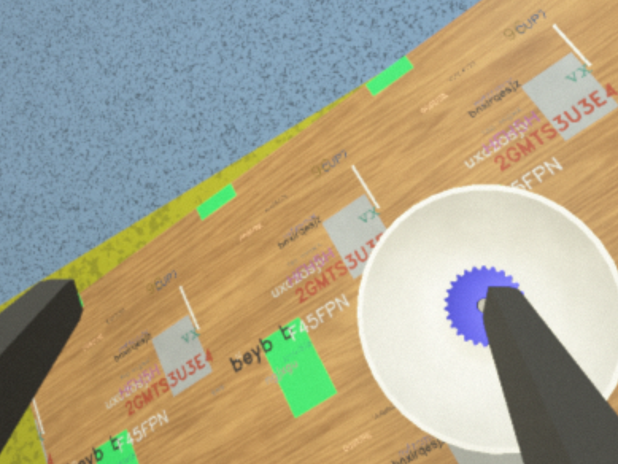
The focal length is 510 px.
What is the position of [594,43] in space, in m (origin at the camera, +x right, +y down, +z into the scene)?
(0.189, -0.124, 0.318)

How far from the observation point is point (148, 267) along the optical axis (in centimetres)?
43.3

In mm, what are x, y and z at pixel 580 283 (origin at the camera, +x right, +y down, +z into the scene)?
(158, 30, 287)

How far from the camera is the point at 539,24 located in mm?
334

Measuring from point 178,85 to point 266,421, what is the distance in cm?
120.0

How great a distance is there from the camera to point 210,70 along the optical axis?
4.463ft

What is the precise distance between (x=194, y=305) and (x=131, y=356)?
2.75 inches

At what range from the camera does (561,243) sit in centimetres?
29.1

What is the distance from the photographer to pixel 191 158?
1.340m

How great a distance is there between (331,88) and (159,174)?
20.21 inches

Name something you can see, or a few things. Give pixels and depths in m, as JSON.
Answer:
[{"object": "gear", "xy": [469, 299], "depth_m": 0.313}, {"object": "bowl", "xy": [423, 334], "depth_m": 0.330}]

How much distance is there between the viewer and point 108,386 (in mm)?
430

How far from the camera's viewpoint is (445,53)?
1.175 ft

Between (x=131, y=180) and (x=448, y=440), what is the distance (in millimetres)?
1280

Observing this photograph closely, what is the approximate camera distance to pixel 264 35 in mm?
1309
